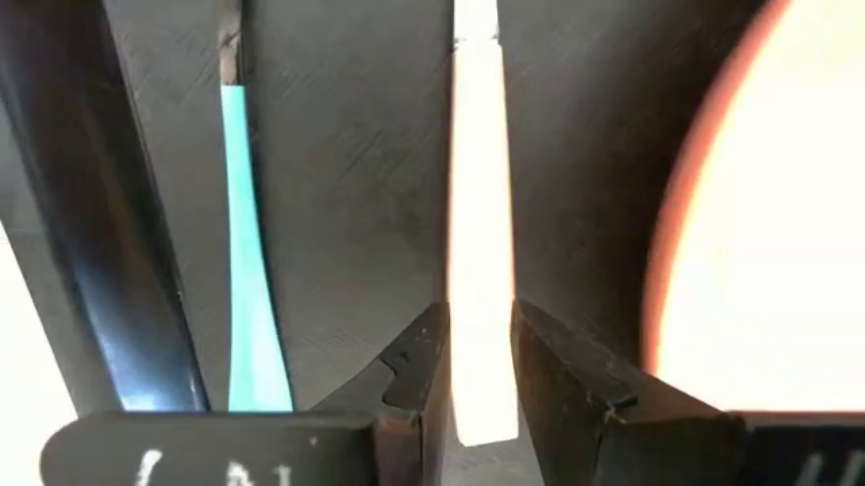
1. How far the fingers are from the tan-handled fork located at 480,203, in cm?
3.1
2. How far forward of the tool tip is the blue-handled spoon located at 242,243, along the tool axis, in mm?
14
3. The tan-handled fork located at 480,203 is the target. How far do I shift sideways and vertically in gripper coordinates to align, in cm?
0.1 to the right, then 2.7 up
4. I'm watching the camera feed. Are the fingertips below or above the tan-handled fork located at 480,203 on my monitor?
below
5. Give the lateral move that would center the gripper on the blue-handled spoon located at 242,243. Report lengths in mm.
62 to the left
